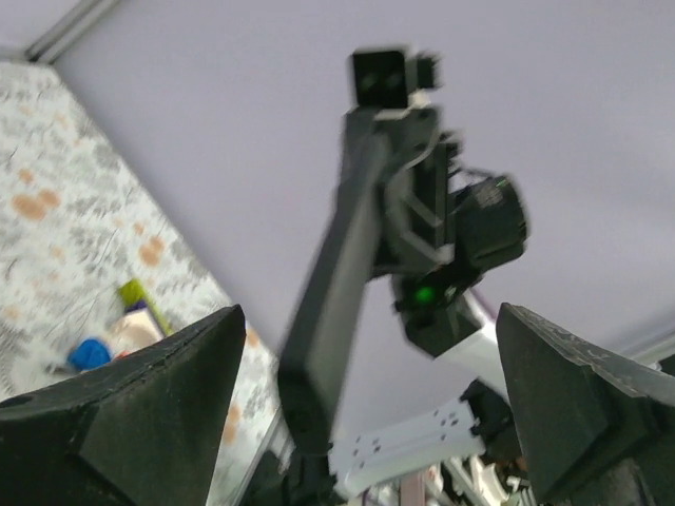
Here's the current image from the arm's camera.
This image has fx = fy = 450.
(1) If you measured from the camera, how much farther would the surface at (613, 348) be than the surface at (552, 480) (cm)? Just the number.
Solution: 72.1
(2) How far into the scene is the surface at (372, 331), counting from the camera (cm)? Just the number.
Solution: 88.9
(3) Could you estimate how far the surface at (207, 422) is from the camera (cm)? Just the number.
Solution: 11.8
